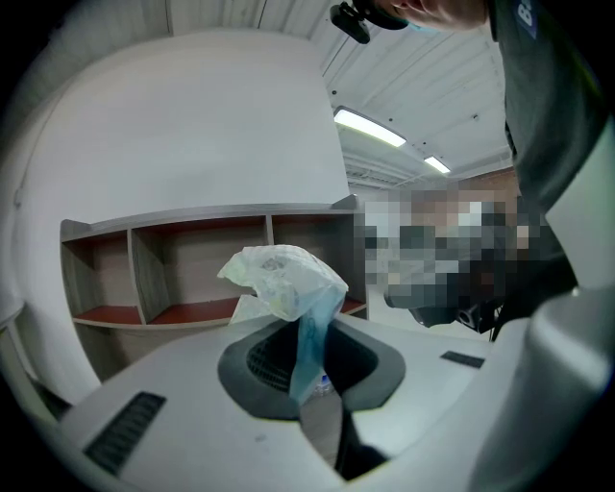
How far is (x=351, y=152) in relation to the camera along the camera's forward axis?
2516 millimetres

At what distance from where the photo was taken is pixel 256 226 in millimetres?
414

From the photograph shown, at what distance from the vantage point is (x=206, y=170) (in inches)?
14.58

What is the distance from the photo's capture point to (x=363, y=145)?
2289 mm

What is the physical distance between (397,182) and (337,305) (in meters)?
4.983

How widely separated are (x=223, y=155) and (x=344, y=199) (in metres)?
0.422

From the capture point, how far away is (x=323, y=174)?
521 mm

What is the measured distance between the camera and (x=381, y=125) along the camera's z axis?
1316 millimetres

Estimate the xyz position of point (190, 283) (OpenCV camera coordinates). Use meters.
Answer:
(-0.325, 0.113, 0.330)

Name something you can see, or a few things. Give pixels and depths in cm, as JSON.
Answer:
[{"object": "pack", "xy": [284, 279], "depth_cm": 8.2}]

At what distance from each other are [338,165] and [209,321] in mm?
659

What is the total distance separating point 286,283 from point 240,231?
0.372 meters

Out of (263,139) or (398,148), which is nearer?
(263,139)

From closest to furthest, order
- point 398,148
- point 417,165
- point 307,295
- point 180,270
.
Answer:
point 307,295 → point 180,270 → point 398,148 → point 417,165

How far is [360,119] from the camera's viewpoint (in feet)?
4.022

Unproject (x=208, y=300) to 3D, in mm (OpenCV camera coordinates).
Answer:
(-282, 161, 346)

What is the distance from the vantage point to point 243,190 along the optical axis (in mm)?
415

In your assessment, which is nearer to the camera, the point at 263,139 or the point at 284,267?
the point at 284,267
